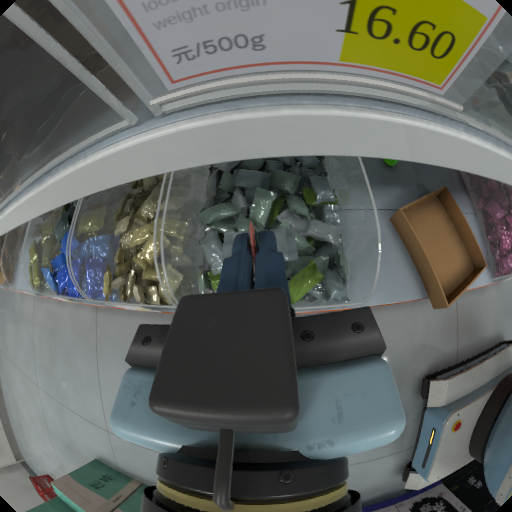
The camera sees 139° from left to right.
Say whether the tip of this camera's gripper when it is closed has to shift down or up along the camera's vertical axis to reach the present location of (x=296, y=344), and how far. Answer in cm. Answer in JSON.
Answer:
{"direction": "down", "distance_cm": 3.5}

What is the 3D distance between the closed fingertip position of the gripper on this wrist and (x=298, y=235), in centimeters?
15.3

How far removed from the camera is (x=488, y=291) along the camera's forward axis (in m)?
0.557

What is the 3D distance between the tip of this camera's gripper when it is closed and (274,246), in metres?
0.029

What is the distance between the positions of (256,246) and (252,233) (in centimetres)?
1.1

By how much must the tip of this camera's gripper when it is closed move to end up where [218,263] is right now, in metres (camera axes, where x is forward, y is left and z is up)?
(0.138, 0.054, -0.017)

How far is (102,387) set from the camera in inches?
26.43

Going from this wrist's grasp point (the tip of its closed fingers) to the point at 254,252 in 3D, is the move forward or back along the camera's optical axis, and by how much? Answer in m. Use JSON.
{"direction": "back", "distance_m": 0.027}

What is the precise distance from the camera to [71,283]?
313 millimetres

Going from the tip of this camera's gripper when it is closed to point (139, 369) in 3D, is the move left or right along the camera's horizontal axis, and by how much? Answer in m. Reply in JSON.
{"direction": "left", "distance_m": 0.043}

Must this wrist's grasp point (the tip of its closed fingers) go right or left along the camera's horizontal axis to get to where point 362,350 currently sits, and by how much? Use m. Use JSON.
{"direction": "right", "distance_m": 0.033}

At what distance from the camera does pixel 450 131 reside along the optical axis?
0.036 meters

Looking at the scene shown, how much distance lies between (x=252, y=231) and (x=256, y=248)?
0.041 feet

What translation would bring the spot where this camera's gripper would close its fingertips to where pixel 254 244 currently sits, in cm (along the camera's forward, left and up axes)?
(-2.0, 0.2, 0.1)

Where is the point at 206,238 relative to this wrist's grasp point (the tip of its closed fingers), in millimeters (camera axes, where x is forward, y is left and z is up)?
(156, 76, 20)

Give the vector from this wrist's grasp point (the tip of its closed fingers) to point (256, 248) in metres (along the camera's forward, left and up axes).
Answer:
(-0.018, 0.000, -0.001)

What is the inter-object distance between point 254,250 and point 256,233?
0.062 ft

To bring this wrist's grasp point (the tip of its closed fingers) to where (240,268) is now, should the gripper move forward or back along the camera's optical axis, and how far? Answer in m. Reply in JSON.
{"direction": "back", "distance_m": 0.041}

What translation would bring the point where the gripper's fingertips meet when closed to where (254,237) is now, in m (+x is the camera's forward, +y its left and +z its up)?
(-0.017, 0.002, 0.006)

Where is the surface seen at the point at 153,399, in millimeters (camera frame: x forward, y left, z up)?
(33, 21, -30)
